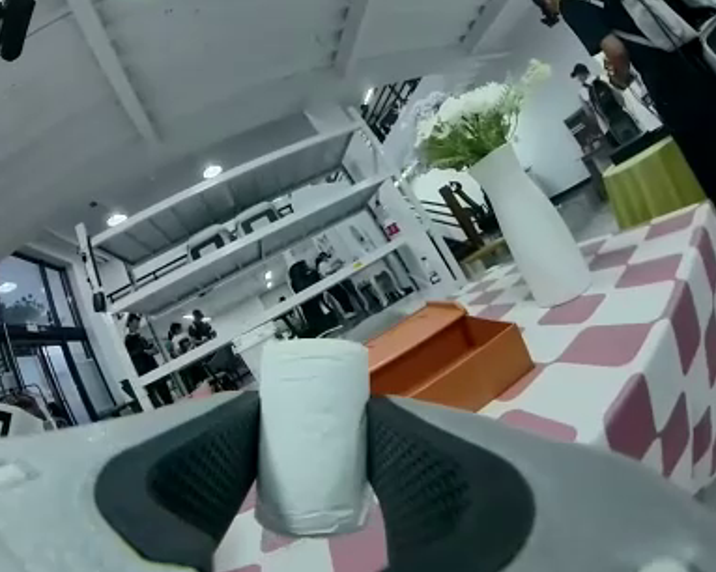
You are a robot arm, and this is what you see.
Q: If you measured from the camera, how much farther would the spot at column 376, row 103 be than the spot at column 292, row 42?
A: 316 cm
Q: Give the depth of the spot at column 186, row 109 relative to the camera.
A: 187 cm
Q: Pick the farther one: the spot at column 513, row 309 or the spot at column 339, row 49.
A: the spot at column 339, row 49
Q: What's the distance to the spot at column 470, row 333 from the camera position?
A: 41 cm
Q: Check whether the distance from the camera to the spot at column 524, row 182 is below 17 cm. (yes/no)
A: no
